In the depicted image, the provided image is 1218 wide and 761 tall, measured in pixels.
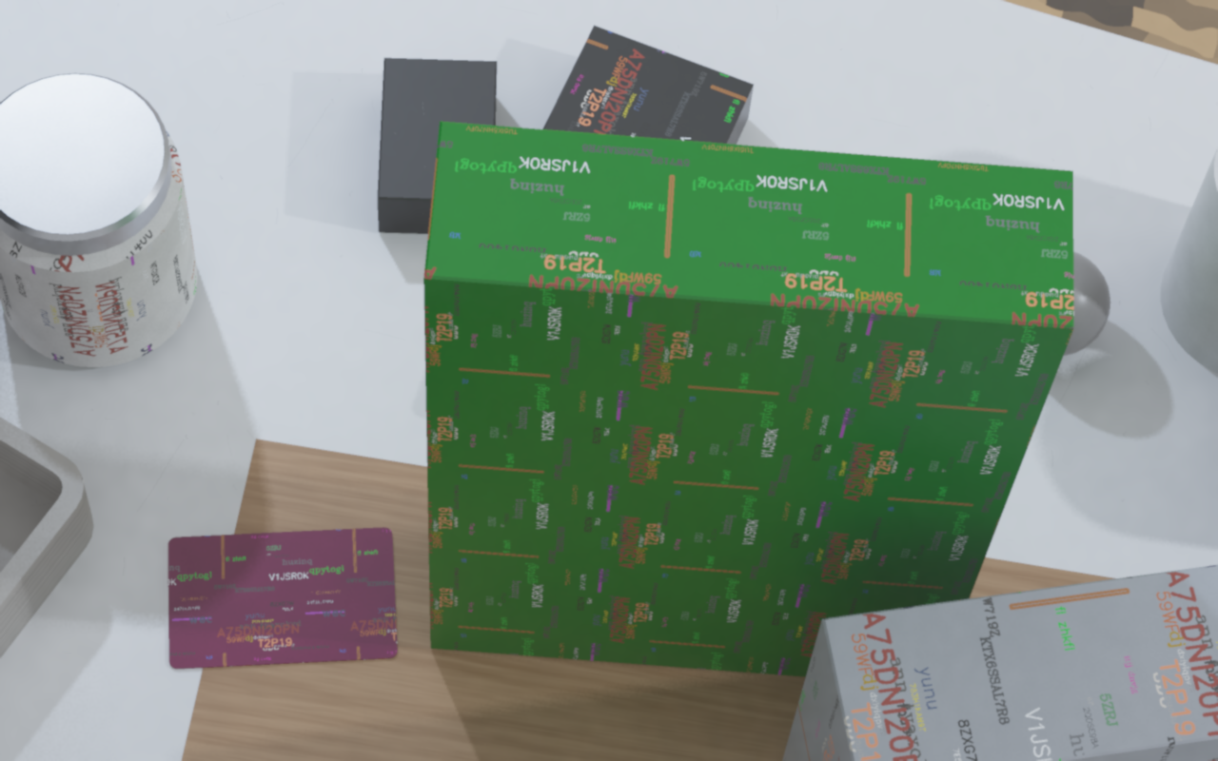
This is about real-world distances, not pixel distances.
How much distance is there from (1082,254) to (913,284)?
365mm

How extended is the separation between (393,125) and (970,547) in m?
0.322

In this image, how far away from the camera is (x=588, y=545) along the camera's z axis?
1082mm

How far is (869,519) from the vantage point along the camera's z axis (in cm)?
104.7

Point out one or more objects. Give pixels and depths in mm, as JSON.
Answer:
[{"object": "card", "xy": [281, 597], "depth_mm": 1185}, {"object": "box", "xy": [723, 388], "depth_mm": 966}]

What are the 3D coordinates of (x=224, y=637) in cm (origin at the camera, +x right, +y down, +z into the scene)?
(-14.6, 9.7, 117.7)

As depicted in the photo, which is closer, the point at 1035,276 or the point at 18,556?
the point at 1035,276

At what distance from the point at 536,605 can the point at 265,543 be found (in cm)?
12.3

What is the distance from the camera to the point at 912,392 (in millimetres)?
960

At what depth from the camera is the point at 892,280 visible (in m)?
0.920

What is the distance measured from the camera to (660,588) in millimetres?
1112

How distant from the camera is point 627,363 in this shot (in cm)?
95.5

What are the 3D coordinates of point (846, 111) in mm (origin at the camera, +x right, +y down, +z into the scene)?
(99, -112, 1294)

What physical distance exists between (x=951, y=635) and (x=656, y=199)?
192mm

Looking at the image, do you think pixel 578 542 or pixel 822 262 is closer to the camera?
pixel 822 262

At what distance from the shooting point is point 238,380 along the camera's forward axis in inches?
48.29

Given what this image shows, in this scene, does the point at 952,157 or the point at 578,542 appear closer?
the point at 578,542

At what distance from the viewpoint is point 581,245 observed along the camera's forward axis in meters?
0.921
